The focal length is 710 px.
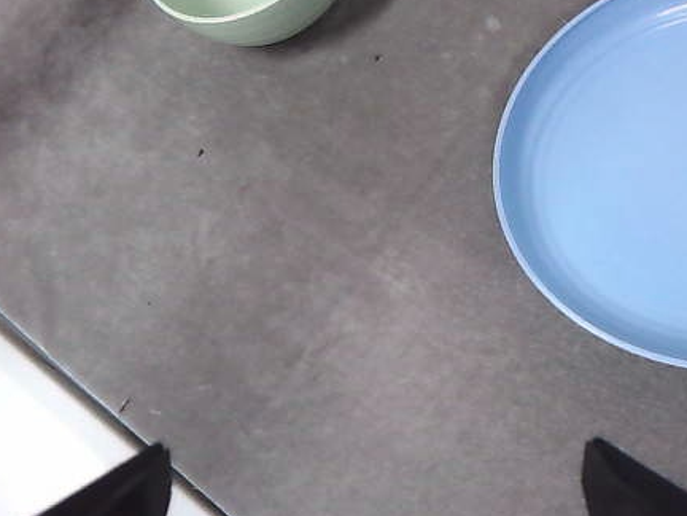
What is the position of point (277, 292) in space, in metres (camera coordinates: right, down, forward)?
(-0.037, 0.019, 0.400)

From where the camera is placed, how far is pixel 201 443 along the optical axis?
0.383m

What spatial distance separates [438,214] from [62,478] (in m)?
0.255

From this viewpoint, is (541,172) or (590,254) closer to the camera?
(590,254)

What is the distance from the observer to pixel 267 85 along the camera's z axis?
1.497ft

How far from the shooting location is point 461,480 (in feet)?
1.075

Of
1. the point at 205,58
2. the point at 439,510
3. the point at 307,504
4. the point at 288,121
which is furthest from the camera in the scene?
the point at 205,58

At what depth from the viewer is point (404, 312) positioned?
1.208ft

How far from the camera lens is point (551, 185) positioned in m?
0.360

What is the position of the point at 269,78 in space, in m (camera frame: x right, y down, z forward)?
(-0.046, -0.112, 0.457)

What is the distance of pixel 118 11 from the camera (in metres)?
0.532

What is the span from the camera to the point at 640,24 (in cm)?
37.4

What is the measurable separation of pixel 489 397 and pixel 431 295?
0.061 metres

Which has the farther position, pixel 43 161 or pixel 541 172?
pixel 43 161

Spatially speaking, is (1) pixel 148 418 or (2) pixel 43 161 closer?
(1) pixel 148 418

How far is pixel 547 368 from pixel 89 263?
0.287 meters

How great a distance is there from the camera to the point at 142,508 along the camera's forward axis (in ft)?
0.355

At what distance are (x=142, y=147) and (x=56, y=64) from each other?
117 millimetres

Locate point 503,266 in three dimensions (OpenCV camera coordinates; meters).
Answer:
(0.081, 0.004, 0.359)

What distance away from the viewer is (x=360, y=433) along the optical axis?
1.159 feet

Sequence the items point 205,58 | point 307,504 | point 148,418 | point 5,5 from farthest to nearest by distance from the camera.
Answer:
point 5,5 > point 205,58 > point 148,418 > point 307,504

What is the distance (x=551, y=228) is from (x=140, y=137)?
275 mm

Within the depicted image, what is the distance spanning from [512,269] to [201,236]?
187 millimetres
